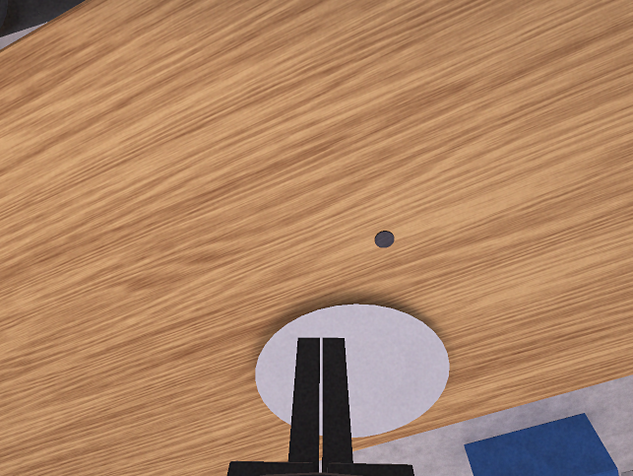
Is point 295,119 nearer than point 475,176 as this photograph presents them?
Yes

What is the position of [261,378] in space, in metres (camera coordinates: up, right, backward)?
(-0.163, -0.064, -0.542)

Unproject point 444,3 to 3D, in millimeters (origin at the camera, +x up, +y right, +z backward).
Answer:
(173, 94, -349)

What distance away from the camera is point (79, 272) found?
0.472 metres

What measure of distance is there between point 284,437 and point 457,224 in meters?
0.372

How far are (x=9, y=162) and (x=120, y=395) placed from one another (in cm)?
31.0

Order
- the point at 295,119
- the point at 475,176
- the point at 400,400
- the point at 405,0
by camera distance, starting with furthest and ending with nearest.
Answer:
the point at 400,400, the point at 475,176, the point at 295,119, the point at 405,0

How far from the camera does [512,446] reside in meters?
1.737

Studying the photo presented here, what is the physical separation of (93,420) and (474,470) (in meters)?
1.547

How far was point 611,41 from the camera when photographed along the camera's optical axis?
1.203 ft

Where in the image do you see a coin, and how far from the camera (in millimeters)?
(384, 238), 457 millimeters

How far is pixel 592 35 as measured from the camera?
1.194ft

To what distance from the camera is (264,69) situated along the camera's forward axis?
1.216 ft

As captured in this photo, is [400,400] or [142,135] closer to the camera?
[142,135]

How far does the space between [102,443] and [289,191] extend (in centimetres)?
45.6

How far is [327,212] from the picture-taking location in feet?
1.449

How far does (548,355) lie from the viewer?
1.806ft

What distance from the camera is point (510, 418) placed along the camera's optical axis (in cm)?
174.1

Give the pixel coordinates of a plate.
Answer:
(378, 365)
